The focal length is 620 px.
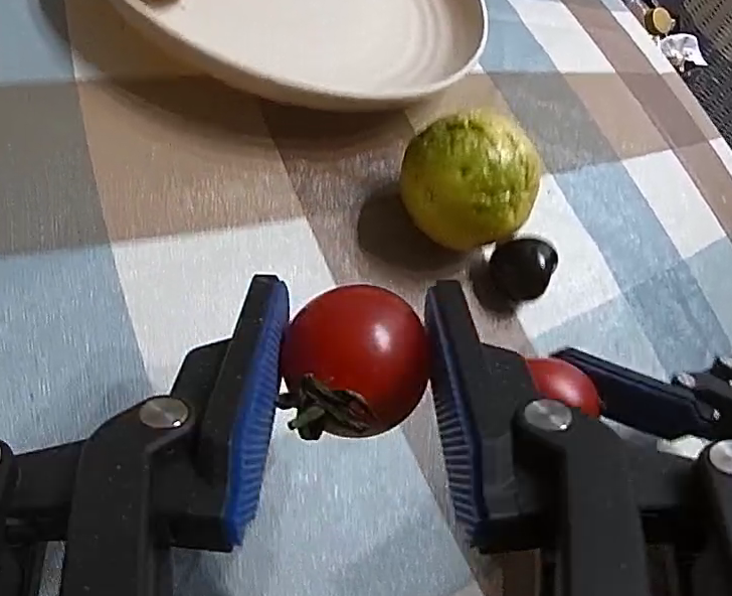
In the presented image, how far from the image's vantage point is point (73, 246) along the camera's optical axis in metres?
0.18

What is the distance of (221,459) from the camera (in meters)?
0.08

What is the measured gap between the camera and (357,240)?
234 mm

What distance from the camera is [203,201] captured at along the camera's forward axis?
21.0 cm

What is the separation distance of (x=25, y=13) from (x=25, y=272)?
0.379 feet

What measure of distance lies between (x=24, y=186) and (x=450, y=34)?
0.742 feet

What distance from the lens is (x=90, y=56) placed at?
0.21 metres

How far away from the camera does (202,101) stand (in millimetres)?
228

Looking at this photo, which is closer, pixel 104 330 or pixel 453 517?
pixel 104 330

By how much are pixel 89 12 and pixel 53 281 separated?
0.12 m

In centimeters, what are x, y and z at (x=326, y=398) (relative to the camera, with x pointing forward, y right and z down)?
(11.4, -0.7, 1.9)

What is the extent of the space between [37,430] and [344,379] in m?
0.10

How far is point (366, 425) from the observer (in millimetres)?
118

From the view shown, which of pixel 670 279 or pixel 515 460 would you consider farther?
pixel 670 279

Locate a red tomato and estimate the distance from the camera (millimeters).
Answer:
[357, 357], 113 millimeters

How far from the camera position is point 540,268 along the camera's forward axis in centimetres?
23.8

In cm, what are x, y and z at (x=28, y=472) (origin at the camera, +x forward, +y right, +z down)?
(7.8, -4.7, 2.8)
